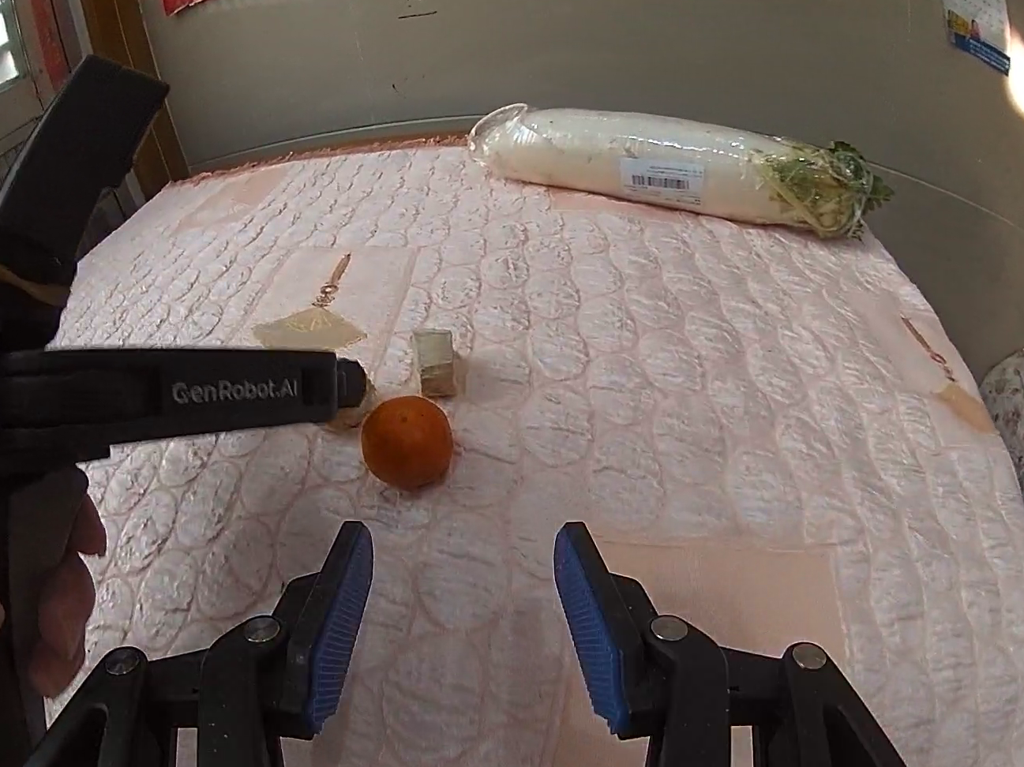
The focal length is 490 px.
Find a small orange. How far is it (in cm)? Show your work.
Position in the image: (405, 438)
Endpoints: (397, 398), (416, 489)
Apparent span = sqrt((416 - 397)^2 + (489 - 398)^2) = 93 px
True span: about 3.4 cm
Depth = focal length * true span / apparent span = 490 * 3.4 / 93 = 17.9 cm
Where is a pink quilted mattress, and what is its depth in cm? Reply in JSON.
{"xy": [712, 391], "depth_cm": 19.7}
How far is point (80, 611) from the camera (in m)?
0.09
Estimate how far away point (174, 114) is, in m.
0.62
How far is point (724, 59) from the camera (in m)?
0.43
